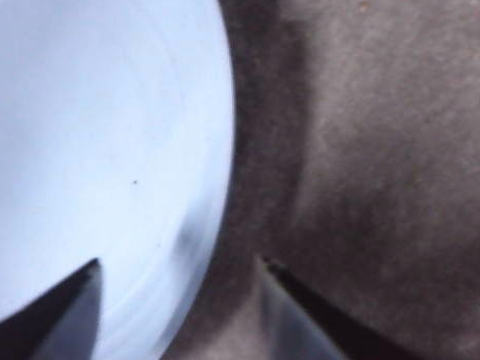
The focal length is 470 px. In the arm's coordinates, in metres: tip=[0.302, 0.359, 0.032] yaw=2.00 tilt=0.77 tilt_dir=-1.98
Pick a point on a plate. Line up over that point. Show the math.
Plate: pixel (48, 119)
Where the gripper would land: (190, 270)
Error right in the picture ~ -0.070 m
Error up in the picture ~ 0.057 m
Picture right, in the arm's axes = (cos(yaw), sin(yaw)) = (cos(2.00), sin(2.00)) = (-0.416, 0.909)
Picture up, in the arm's axes = (-sin(yaw), cos(yaw)) = (-0.909, -0.416)
Move = error right * picture right + error up * picture up = -0.070 * (-0.416, 0.909) + 0.057 * (-0.909, -0.416) = (-0.023, -0.087) m
Target = tip + move = (0.302, 0.359) + (-0.023, -0.087) = (0.279, 0.272) m
Distance to move = sqrt((-0.023)**2 + (-0.087)**2) = 0.090 m
Already lined up (within 0.02 m)? 0.090 >= 0.02, so no
